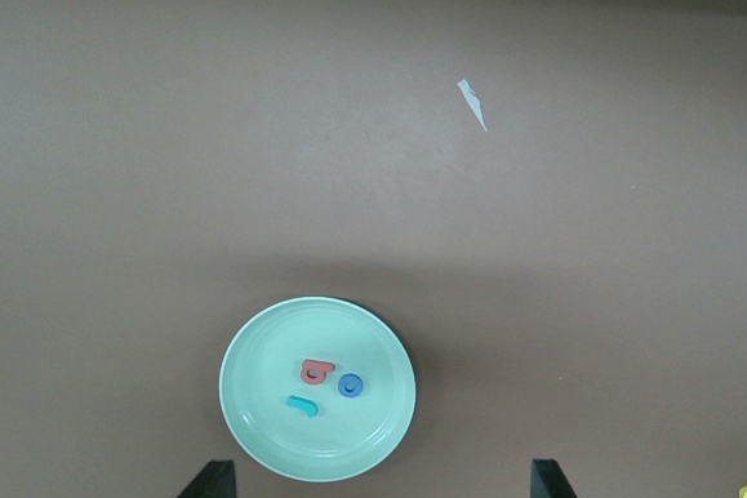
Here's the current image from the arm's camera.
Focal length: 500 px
### Is the gripper to the left of the green plate near (333, 444) in the image? Return a boolean.
False

### Determine if the end effector, advanced 21 cm along its pointing direction, would still be short of the green plate near (333, 444). Return a boolean.
True

